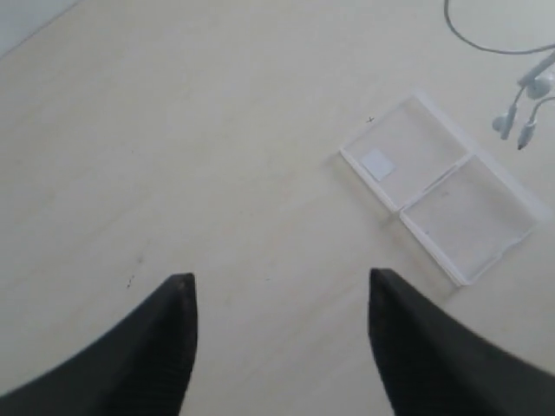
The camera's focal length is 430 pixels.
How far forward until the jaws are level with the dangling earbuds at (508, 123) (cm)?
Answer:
Around 35.6 cm forward.
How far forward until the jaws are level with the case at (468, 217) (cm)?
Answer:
Around 29.9 cm forward.
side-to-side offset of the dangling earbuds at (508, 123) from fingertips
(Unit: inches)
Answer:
Around 9.8 in to the right.
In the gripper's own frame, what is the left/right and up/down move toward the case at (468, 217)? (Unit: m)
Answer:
It's 0.195 m to the right and 0.110 m down.
